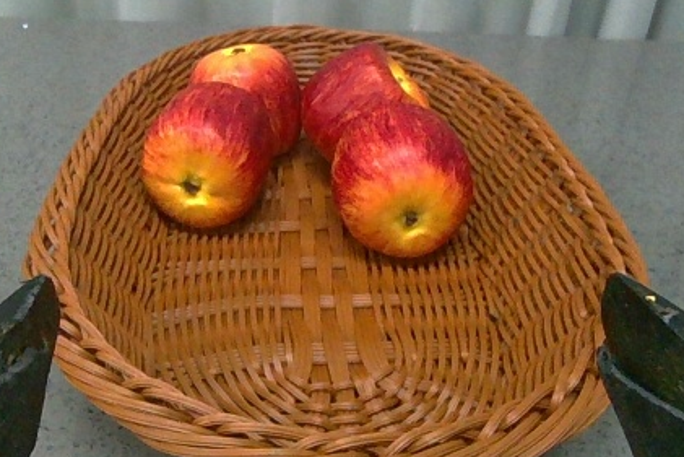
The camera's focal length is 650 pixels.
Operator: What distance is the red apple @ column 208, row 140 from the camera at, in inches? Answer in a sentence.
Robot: The red apple @ column 208, row 140 appears at a camera distance of 11.9 inches.
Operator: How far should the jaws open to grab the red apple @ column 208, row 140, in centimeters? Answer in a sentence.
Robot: The red apple @ column 208, row 140 measures 6.3 centimeters across.
